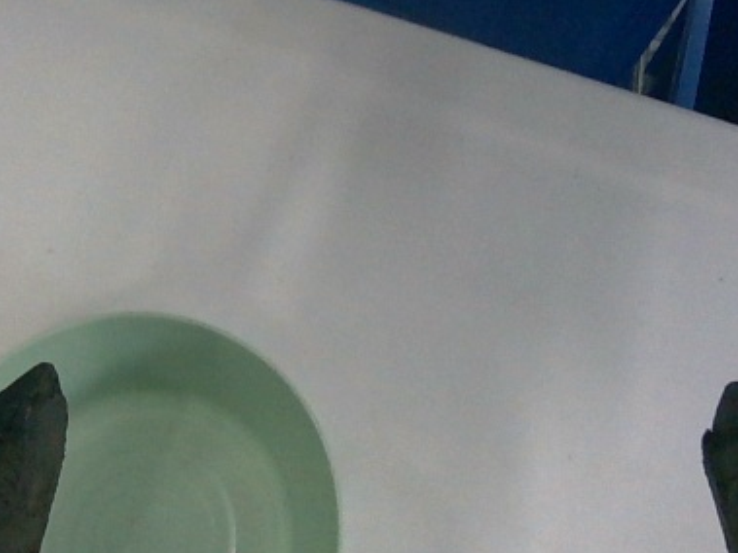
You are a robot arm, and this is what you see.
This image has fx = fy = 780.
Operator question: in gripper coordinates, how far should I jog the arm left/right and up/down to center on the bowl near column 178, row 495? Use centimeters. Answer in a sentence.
The in-plane displacement from the gripper axis to the bowl near column 178, row 495 amounts to 5.9 centimeters to the left and 14.3 centimeters down.
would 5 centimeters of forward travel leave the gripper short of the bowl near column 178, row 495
Yes.
